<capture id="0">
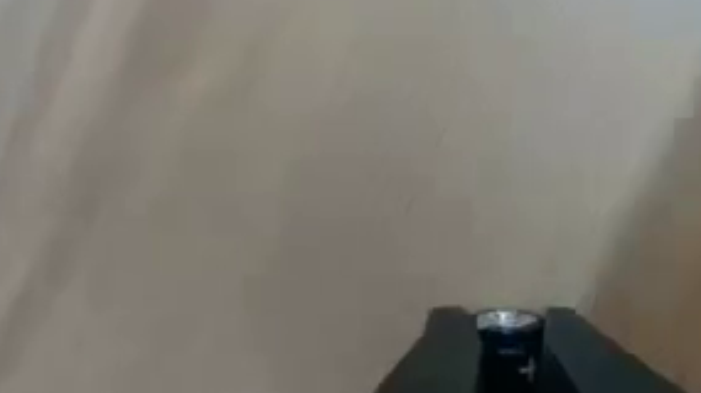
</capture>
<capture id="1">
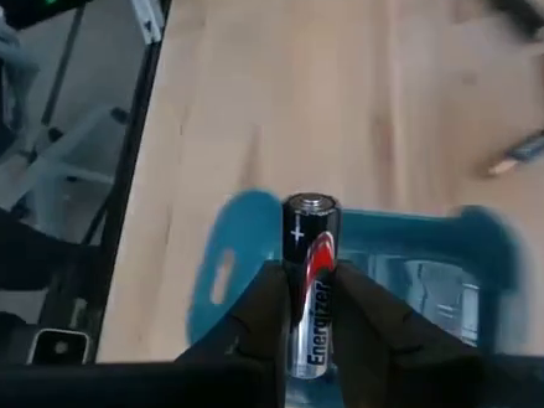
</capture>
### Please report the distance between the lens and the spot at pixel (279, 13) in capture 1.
about 36.6 cm

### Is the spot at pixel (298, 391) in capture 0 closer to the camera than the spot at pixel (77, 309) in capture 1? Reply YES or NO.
YES

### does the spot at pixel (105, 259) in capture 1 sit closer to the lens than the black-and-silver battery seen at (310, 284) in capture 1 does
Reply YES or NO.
NO

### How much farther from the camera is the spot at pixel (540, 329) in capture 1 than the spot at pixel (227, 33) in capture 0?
9.2 cm

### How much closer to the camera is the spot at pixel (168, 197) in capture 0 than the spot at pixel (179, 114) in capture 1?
25.9 cm

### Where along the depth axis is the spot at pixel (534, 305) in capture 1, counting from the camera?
about 20.7 cm

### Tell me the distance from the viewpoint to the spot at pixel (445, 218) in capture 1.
about 20.2 cm

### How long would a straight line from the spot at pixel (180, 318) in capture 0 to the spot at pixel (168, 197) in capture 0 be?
about 1.7 cm

